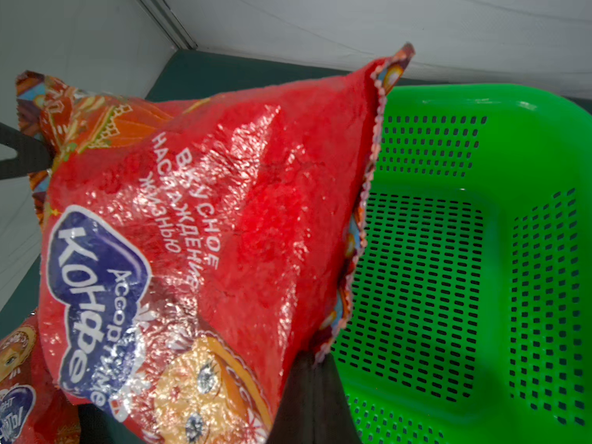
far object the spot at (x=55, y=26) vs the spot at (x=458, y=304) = The spot at (x=55, y=26)
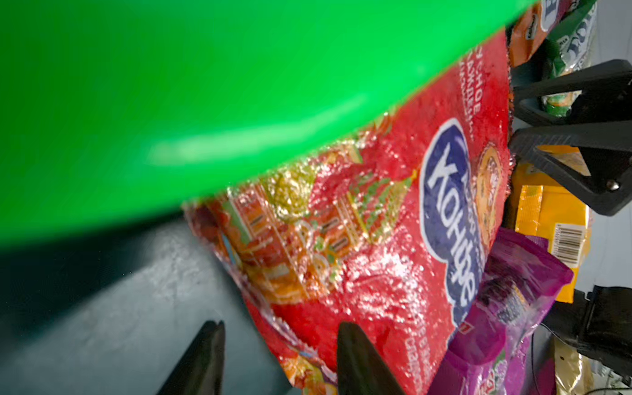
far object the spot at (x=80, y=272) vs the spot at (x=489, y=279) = The spot at (x=489, y=279)
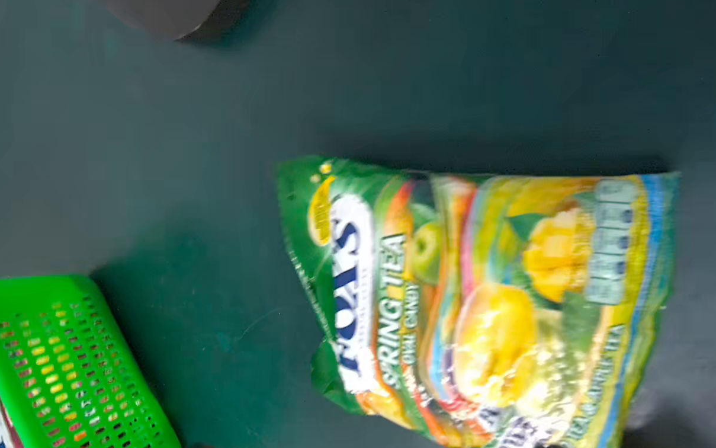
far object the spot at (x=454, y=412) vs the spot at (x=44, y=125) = The spot at (x=44, y=125)
